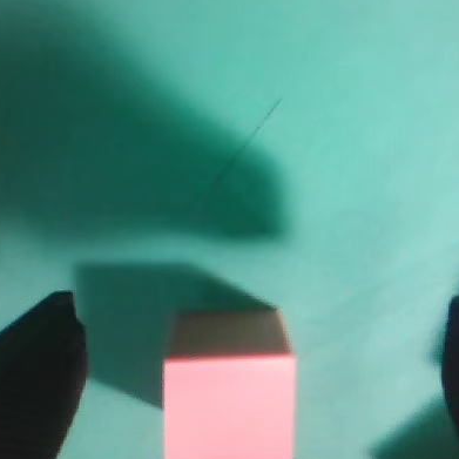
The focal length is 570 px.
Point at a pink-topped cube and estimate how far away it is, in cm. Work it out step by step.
Position in the image: (229, 382)
Edges: (163, 387), (295, 387)
Size in the image = 295 − 163 = 132 px
Actual size ≈ 2.9 cm
Depth = focal length × actual size / size in the image = 570 × 2.9 / 132 = 12.5 cm
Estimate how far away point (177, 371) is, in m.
0.126
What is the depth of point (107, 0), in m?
0.149
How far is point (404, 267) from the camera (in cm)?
16.6
